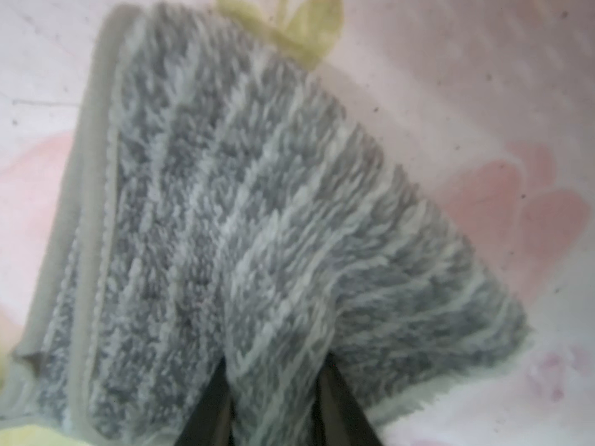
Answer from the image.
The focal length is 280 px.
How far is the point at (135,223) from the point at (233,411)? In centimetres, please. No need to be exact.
Approximately 5 cm.
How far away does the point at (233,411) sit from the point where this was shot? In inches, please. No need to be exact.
Around 3 in.
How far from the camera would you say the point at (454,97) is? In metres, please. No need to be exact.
Its depth is about 0.09 m.
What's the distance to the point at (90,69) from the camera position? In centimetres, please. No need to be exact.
Estimated at 7 cm.
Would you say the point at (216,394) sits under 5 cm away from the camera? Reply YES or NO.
NO
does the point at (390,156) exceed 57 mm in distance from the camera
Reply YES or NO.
YES
